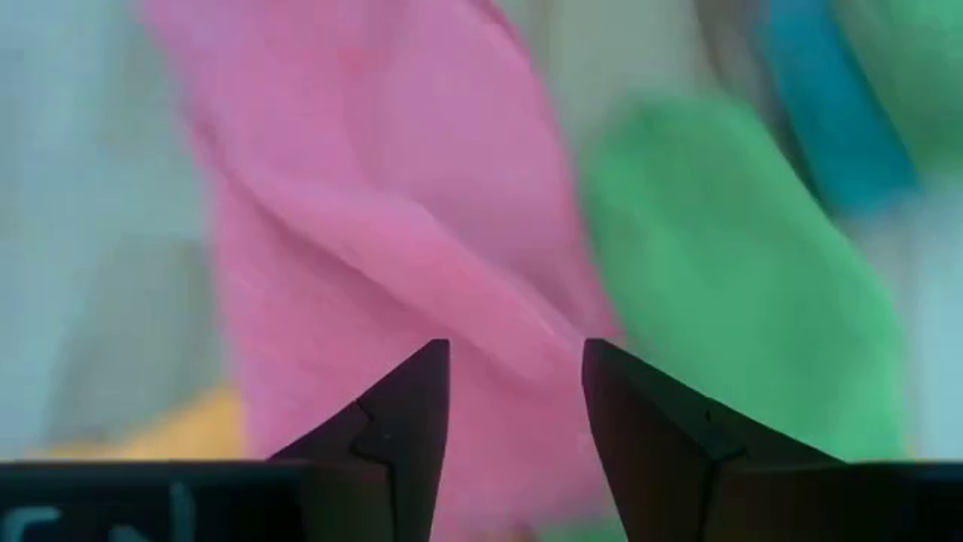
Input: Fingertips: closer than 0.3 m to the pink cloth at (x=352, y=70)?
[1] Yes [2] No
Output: [1]
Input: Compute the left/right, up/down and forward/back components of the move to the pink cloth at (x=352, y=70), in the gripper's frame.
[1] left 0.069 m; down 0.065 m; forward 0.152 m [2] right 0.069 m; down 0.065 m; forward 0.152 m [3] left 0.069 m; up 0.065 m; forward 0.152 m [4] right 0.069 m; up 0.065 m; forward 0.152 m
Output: [3]
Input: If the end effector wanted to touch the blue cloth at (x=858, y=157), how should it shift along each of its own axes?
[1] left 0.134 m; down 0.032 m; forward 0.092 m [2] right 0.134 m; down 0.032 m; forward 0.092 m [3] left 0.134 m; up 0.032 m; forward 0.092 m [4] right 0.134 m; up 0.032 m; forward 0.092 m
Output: [4]
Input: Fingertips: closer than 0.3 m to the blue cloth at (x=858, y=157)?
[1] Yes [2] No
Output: [1]
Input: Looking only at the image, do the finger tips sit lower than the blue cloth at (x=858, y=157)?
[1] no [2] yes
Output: [2]
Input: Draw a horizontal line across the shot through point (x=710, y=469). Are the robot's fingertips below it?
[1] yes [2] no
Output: [2]
